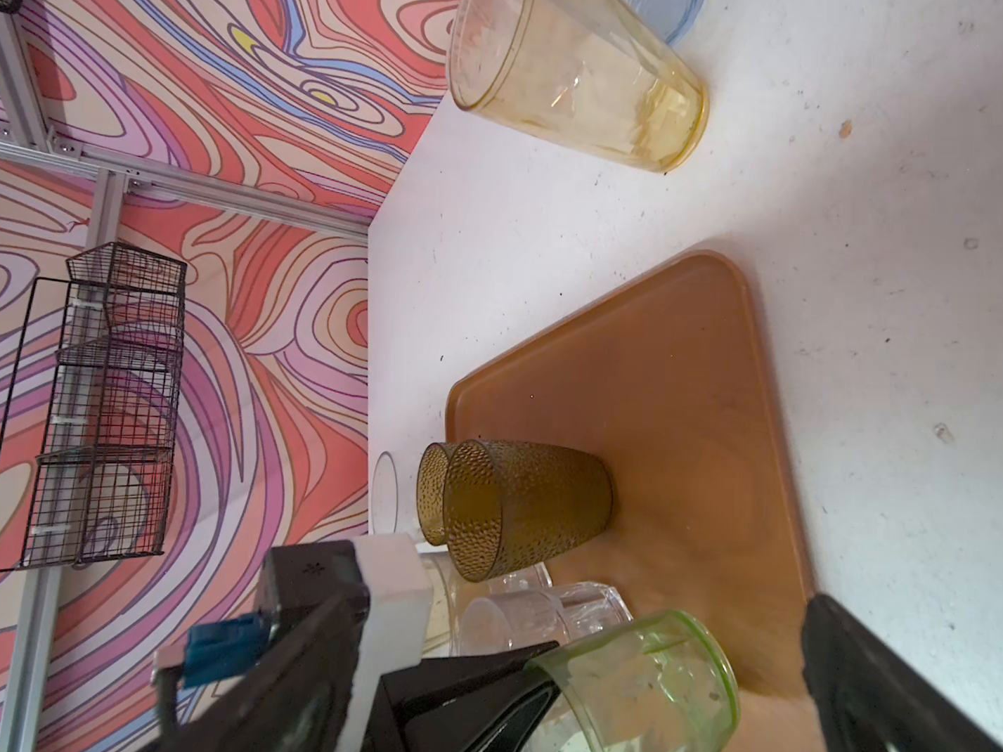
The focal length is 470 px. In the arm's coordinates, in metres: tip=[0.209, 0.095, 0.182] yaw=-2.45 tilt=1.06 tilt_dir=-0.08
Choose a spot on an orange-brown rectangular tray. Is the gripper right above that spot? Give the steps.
Orange-brown rectangular tray: at (642, 384)
Going straight down, the gripper lands at: (886, 527)
Offset right in the image ≈ -0.134 m
Offset up in the image ≈ 0.070 m
Image right, in the arm's axes = (cos(yaw), sin(yaw)) = (cos(-2.45), sin(-2.45)) = (-0.770, -0.638)
Image up, in the arm's axes = (-sin(yaw), cos(yaw)) = (0.638, -0.770)
Move = offset right × image right + offset up × image up = -0.134 × (-0.770, -0.638) + 0.070 × (0.638, -0.770) = (0.148, 0.032) m
Target = tip + move = (0.209, 0.095) + (0.148, 0.032) = (0.357, 0.127) m
Length of the move = √(0.148² + 0.032²) = 0.151 m
Lined up (within 0.02 m)? 0.151 ≥ 0.02, so no
